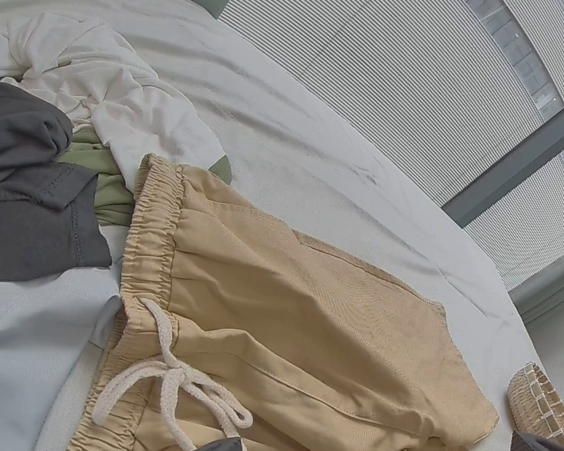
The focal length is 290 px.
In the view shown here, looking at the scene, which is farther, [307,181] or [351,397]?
[307,181]

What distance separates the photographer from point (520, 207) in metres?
1.128

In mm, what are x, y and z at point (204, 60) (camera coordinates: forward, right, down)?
(560, -163, -323)

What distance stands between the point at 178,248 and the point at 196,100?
320 millimetres

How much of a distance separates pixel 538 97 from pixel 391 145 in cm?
73.9

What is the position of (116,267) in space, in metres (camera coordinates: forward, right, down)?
(0.178, -0.105, 0.022)

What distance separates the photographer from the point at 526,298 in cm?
125.2

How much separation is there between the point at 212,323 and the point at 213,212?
0.356 ft

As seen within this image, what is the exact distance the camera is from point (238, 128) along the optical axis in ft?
1.449

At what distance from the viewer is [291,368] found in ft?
0.552

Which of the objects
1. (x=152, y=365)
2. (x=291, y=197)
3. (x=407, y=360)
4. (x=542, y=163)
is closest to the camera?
(x=152, y=365)

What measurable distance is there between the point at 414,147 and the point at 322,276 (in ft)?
3.671

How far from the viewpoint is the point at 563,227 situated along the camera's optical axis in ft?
3.649

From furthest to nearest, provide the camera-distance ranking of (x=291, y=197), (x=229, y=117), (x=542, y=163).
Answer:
(x=542, y=163) → (x=229, y=117) → (x=291, y=197)

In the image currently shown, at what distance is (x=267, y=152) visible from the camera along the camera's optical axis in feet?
1.452

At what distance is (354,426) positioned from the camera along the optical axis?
0.512 ft

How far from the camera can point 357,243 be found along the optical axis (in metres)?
0.417

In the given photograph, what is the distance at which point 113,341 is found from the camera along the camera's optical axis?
0.512ft

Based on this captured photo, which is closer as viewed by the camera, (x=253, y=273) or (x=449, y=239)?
(x=253, y=273)

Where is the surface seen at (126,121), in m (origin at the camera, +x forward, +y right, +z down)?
(0.266, -0.146, -0.099)

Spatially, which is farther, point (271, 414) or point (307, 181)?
point (307, 181)

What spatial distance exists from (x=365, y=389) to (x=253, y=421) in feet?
0.262

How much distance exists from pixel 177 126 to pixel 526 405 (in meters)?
0.623
